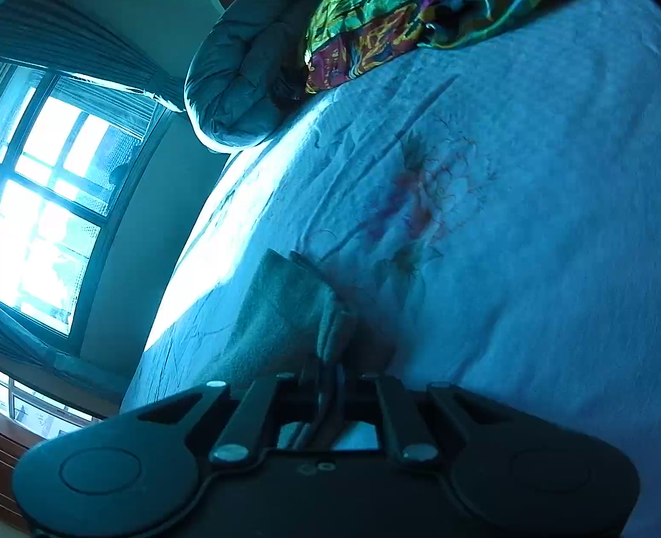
From where the picture was taken, point column 566, row 238 is about 3.6 in away.
The straight-line distance between point column 566, row 238 and point column 281, row 92 is 23.3 in.
Of point column 419, row 48 and point column 509, row 270, the shallower in depth is point column 509, row 270.
The camera is separated from point column 74, row 154 by 78.9 in.
The distance between the lens and point column 432, row 119 is 7.7 in.
Point column 281, row 92 is at a depth of 21.6 in.
The distance between the lens and point column 118, row 248 is 58.2 in.
